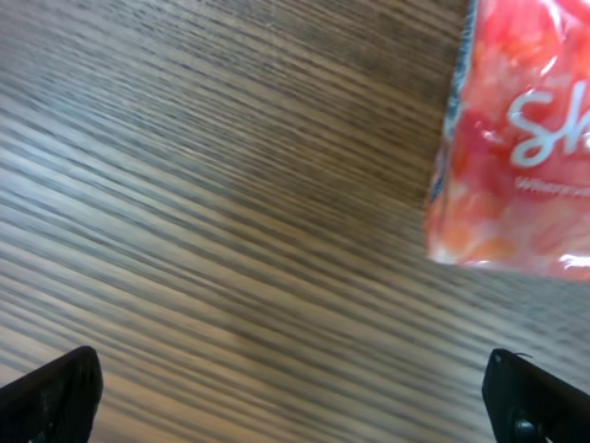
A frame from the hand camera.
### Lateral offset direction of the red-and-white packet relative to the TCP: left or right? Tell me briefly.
From what I can see, right.

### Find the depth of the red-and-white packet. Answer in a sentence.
It's about 7.4 cm away.

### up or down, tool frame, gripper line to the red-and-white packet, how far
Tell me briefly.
Looks like 4.5 cm up.

